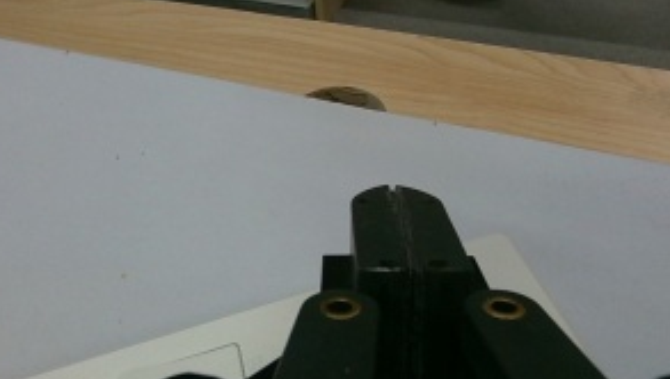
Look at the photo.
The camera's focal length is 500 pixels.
[request] how far is the spot at pixel (522,97) from the spot at pixel (158,272) in real life
[reply] Roughly 190 millimeters in a straight line.
[request] The spot at pixel (10,126) is how far from the camera?
[reply] Approximately 231 millimeters.
[request] The spot at pixel (264,140) is it farther from camera than the spot at pixel (575,17)? Yes or no?
[reply] no
[request] Depth estimate for the spot at pixel (522,97), please.
[reply] Maybe 250 millimeters.
[request] What's the distance to the spot at pixel (51,92) from the camera position?
[reply] About 246 millimeters.
[request] i need the depth for the spot at pixel (158,272)
[reply] Somewhere near 168 millimeters.
